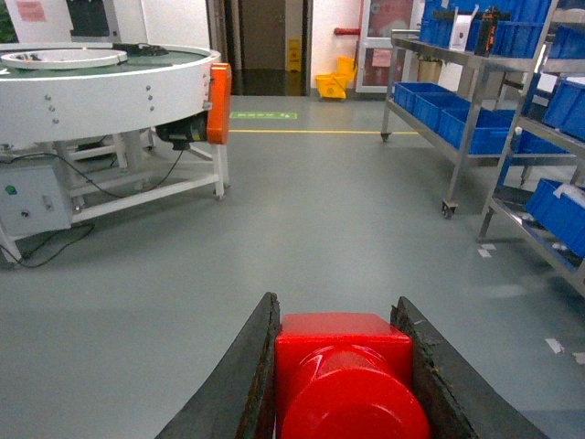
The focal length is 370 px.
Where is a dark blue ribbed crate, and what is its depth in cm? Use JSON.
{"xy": [565, 112], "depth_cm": 149.5}
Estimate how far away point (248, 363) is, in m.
0.07
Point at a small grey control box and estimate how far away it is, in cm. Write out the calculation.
Position in the image: (35, 200)
Opposite edges: (34, 158), (36, 233)
Span in pixels = √((36 − 34)² + (233 − 158)²) = 75 px
Physical span ≈ 34.8 cm
Depth = focal length × physical span / span in pixels = 370 × 34.8 / 75 = 171.7 cm
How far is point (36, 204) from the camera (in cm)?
165.2
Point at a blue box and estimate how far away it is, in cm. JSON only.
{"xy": [490, 144], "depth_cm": 206.9}
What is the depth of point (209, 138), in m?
2.02
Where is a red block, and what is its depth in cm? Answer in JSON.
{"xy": [344, 365], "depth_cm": 7.0}
